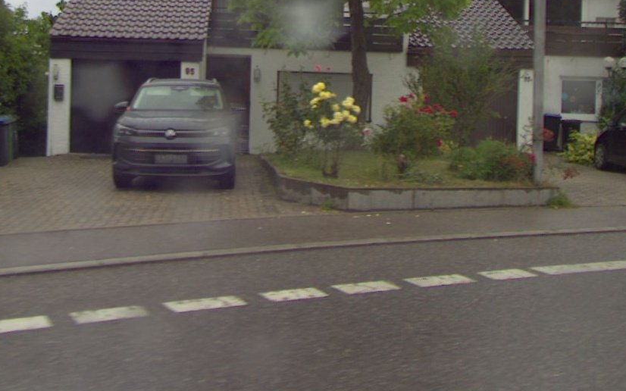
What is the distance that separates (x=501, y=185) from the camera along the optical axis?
35.0 ft

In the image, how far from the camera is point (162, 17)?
16.5 m

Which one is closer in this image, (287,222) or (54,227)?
(54,227)

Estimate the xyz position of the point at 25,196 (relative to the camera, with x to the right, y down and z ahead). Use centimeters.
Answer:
(-355, 4, 890)

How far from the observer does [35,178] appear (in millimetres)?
11107

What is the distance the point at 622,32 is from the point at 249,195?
1639cm

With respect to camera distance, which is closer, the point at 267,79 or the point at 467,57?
the point at 467,57

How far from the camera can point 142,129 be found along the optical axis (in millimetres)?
10319

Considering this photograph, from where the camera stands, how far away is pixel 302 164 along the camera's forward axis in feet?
33.8

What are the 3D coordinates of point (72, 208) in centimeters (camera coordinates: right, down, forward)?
(-272, 15, 819)

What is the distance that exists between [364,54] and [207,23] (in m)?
4.17

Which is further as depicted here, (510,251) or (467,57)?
(467,57)

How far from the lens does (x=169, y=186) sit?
10.3 meters

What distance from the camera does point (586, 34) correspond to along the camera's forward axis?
25.9m

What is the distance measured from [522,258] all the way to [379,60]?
1291cm

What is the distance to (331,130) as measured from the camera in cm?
990

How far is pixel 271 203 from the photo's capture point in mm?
8983

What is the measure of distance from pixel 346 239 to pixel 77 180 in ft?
16.5

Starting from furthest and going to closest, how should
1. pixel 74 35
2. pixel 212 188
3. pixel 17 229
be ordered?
pixel 74 35 → pixel 212 188 → pixel 17 229

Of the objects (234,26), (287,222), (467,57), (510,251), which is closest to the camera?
(510,251)

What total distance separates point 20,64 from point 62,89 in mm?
1447

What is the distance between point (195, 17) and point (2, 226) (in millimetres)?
10765

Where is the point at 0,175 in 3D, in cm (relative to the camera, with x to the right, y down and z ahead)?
(-490, -27, 1120)
